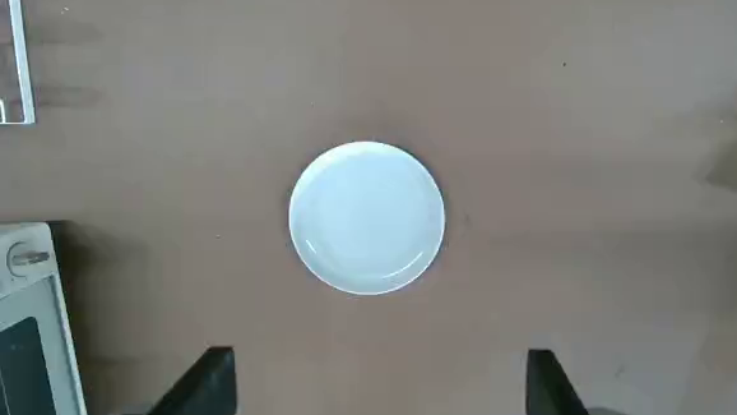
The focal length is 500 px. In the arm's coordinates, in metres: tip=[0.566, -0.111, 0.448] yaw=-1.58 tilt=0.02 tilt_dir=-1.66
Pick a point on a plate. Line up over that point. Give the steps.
Plate: pixel (366, 207)
Spot straight below the gripper: (401, 191)
Offset right in the image ≈ -0.041 m
Offset up in the image ≈ -0.019 m
Image right, in the arm's axes = (cos(yaw), sin(yaw)) = (cos(-1.58), sin(-1.58)) = (-0.009, -1.000)
Image up, in the arm's axes = (-sin(yaw), cos(yaw)) = (1.000, -0.009)
Move = offset right * image right + offset up * image up = -0.041 * (-0.009, -1.000) + (-0.019) * (1.000, -0.009) = (-0.019, 0.041) m
New position = tip + move = (0.566, -0.111) + (-0.019, 0.041) = (0.547, -0.070) m
Length of the move = sqrt((-0.019)^2 + 0.041^2) = 0.045 m
Already lined up (within 0.02 m)? 0.045 >= 0.02, so no
